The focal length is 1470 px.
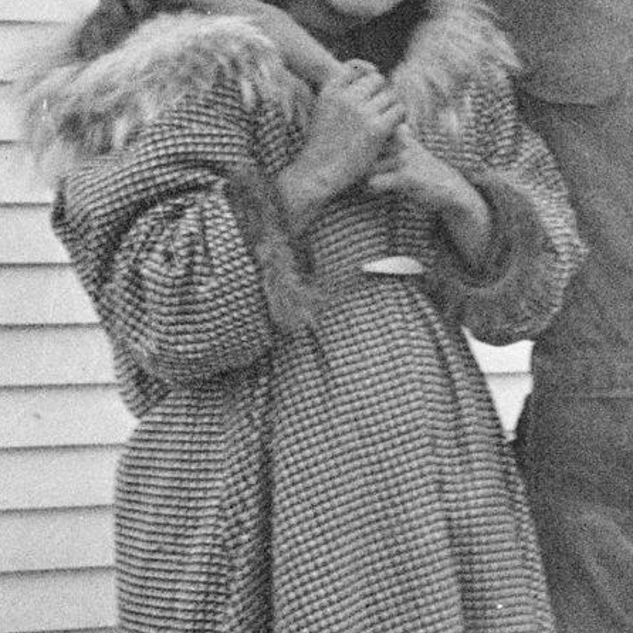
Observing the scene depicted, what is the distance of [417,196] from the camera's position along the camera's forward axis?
1.71m

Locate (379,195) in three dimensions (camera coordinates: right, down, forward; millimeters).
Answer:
(77, -147, 1781)

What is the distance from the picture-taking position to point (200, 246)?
63.7 inches

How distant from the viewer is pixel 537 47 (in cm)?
203

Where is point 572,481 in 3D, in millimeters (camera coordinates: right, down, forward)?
(346, 224, 1971)

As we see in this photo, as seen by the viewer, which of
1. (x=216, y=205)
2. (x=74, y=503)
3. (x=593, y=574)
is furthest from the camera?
(x=74, y=503)

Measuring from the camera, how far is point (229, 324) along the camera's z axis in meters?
1.63

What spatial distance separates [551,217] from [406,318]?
0.23m

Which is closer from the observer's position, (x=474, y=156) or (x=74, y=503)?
(x=474, y=156)

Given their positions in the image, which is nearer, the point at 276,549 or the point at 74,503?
the point at 276,549

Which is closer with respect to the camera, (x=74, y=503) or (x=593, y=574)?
(x=593, y=574)

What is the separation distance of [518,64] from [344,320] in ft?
1.46

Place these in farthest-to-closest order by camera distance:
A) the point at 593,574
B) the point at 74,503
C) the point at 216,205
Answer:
the point at 74,503, the point at 593,574, the point at 216,205

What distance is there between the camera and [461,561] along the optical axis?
173 centimetres

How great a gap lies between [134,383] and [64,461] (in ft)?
4.99

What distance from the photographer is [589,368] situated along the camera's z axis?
1.98 m

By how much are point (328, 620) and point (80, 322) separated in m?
1.78

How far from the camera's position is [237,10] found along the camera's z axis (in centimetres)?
177

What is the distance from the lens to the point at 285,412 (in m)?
1.72

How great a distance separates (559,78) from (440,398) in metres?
0.52

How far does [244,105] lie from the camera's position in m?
1.70

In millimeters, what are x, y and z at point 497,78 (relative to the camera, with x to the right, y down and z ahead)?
(233, -307, 1884)

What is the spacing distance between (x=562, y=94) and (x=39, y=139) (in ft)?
2.30
